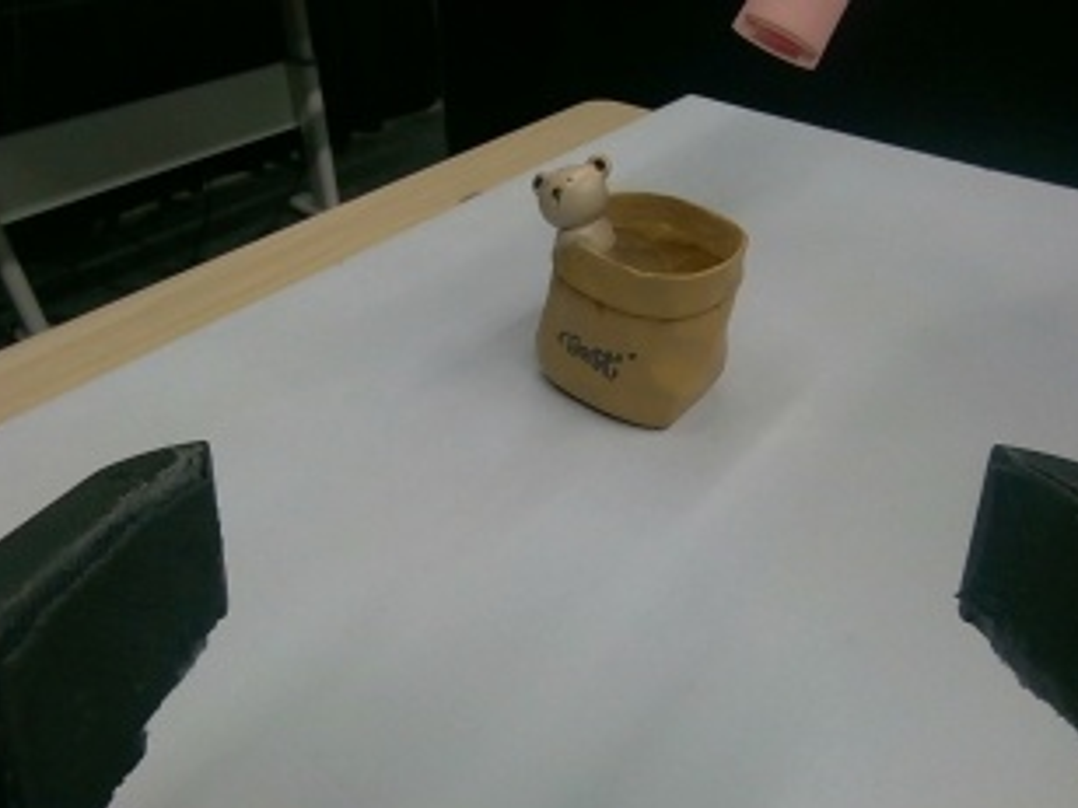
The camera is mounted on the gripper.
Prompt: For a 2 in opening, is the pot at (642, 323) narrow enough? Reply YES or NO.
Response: NO.

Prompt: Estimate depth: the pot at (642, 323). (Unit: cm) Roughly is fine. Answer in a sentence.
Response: Seen from the camera, the pot at (642, 323) lies at a depth of 30 cm.

